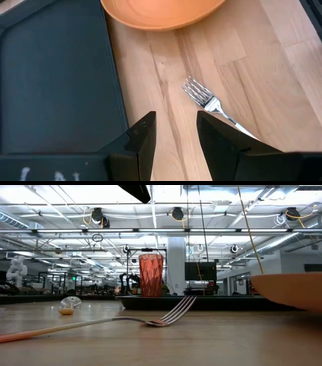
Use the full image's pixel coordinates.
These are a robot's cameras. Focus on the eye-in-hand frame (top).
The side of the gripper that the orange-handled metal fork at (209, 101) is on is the right.
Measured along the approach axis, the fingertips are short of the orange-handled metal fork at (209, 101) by 0.130 m.
